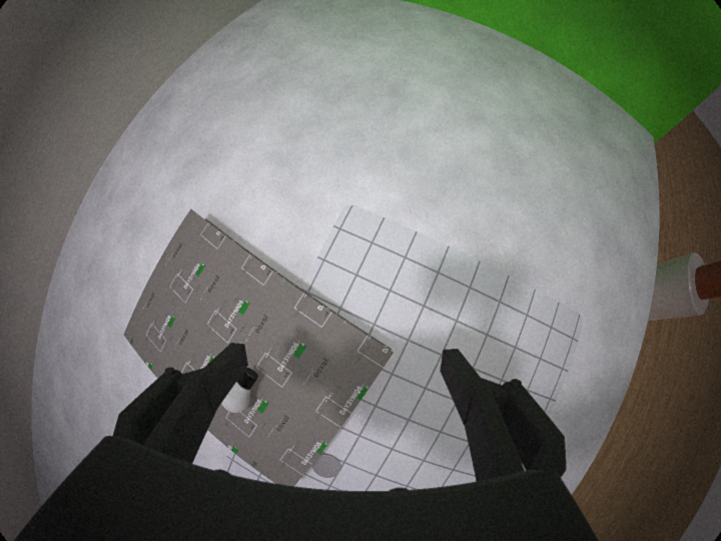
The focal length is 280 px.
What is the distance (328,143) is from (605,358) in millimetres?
355

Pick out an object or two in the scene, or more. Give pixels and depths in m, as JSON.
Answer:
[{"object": "coin", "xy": [326, 466], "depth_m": 0.192}, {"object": "book", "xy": [278, 339], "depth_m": 0.191}, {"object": "bulb", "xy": [240, 392], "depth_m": 0.167}]

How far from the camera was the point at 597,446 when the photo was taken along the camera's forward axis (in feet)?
0.568

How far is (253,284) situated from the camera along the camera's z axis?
0.200 m

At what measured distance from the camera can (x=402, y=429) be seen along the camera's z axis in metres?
0.197

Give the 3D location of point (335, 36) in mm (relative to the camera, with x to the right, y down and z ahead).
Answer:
(-34, -328, 290)

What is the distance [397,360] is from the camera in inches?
8.22

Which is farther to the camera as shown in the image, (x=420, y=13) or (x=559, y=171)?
(x=420, y=13)

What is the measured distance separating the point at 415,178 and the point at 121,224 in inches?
13.87

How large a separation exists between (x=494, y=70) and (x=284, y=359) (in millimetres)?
402

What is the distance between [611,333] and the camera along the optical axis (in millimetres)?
196

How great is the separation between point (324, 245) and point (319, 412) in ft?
0.434

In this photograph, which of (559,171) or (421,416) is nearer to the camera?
(421,416)

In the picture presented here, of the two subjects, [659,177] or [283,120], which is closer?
[283,120]

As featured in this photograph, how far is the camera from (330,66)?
0.275 metres

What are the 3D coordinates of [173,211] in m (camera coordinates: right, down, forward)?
(-0.204, -0.064, 0.250)

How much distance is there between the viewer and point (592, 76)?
24.6 cm

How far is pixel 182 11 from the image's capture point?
0.238 m
